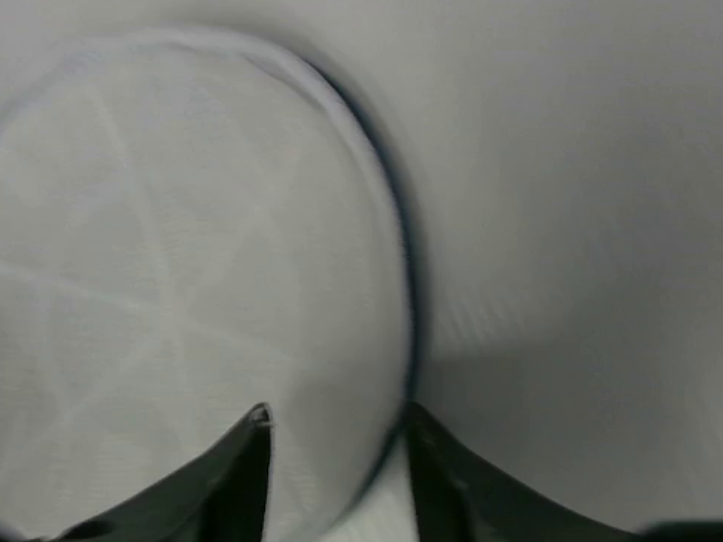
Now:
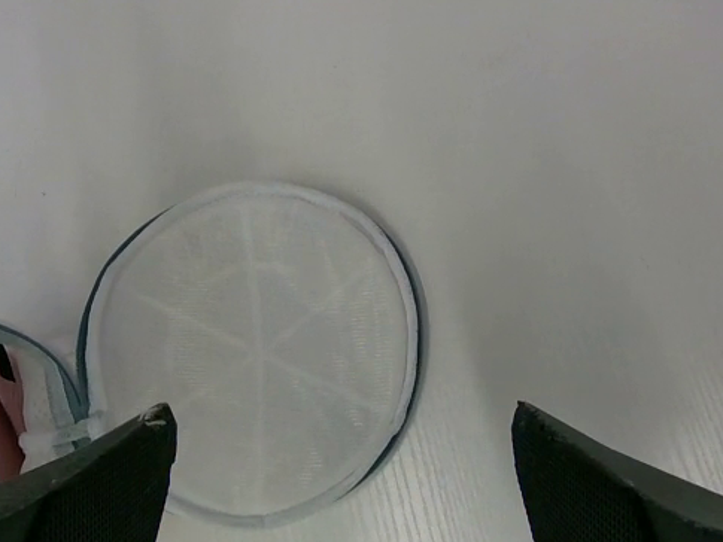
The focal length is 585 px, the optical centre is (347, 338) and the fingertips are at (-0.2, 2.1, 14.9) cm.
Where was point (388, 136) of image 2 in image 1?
out of view
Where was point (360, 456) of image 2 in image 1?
[347, 461]
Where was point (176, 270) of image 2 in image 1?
[20, 208]
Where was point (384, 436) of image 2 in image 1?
[378, 427]
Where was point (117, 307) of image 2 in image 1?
out of view
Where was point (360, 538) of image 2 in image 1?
out of view
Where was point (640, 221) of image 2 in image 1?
out of view
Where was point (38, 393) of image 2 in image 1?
out of view
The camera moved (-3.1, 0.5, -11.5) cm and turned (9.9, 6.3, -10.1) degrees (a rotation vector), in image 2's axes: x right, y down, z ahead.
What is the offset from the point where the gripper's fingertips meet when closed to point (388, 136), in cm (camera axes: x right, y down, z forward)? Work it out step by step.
Match in image 1: out of view, so can't triangulate
Depth: about 28.0 cm
Right of the camera = (x - centre x) * depth / focal length = (388 - 347) * 28.0 / 585 = 2.0 cm
Down from the camera = (y - centre y) * depth / focal length = (136 - 338) * 28.0 / 585 = -9.7 cm
Offset = (right, down, depth) - fingertips = (2.0, -9.7, 28.0) - (-0.2, 2.1, 14.9) = (2.2, -11.8, 13.1) cm
Would the fingertips close on that exact spot? no
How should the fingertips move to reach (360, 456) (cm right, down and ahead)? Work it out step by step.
Match in image 1: (347, 461)
Lens distortion: small
With the camera's turn undone = (347, 461) rotated by (-9.9, -6.3, 10.1) degrees = (249, 565)
Parallax in x = 249 - 360 = -111 px
Pixels from centre = 249 - 347 = -98 px
Depth = (focal length * move right - pixels from centre * move ahead) / parallax = (585 * (-3.1) - (-98) * (-11.5)) / (-111) = (-1813.5 - 1127) / (-111) = -2940.5 / (-111) = 26.5 cm
Right of the camera = (x - centre x) * depth / focal length = (360 - 347) * 26.5 / 585 = 0.6 cm
Down from the camera = (y - centre y) * depth / focal length = (456 - 338) * 26.5 / 585 = 5.3 cm
Offset = (right, down, depth) - fingertips = (0.6, 5.3, 26.5) - (-0.2, 2.1, 14.9) = (0.8, 3.2, 11.6) cm
Would the fingertips close on that exact spot? no
